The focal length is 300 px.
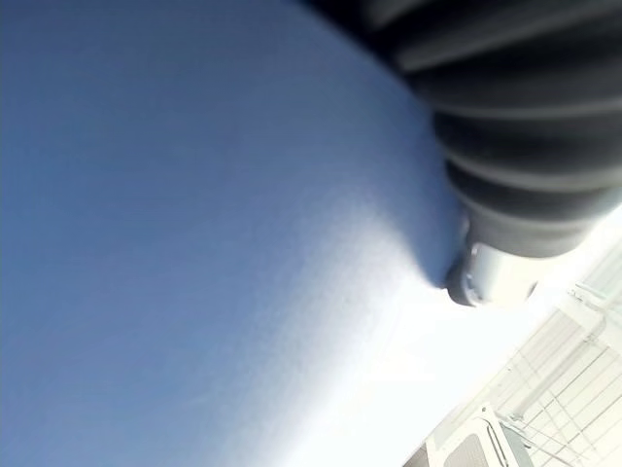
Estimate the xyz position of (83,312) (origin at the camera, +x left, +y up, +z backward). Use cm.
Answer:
(5.8, -1.5, -7.6)

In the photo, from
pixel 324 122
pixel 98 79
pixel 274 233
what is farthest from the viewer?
pixel 274 233

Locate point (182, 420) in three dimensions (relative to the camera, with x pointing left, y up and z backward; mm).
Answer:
(58, -72, -130)

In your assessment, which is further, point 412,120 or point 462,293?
point 462,293

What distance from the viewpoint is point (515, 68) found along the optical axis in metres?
0.061

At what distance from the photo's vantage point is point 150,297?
8.8 centimetres

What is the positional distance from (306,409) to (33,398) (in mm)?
114

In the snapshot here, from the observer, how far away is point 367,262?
11.5cm

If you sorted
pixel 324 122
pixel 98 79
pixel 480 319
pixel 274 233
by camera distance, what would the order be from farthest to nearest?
1. pixel 480 319
2. pixel 274 233
3. pixel 324 122
4. pixel 98 79

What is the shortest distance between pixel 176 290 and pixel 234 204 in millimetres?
33

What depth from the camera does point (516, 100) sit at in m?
0.064

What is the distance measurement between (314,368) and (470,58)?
13.9cm

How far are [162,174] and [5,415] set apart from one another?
0.067 m

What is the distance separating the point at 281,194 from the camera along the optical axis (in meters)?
0.099

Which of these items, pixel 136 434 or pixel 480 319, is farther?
pixel 480 319

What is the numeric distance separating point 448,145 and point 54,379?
136 mm

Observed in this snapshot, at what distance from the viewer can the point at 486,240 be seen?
0.103 metres

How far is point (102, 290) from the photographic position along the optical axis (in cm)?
7.5

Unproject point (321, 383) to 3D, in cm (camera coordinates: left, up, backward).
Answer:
(-0.2, -7.0, -16.1)

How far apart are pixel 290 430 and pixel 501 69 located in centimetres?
16.9

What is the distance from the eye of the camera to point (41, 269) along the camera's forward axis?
0.064 metres

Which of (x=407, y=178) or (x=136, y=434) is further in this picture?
(x=136, y=434)

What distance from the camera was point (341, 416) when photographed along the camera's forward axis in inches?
7.13
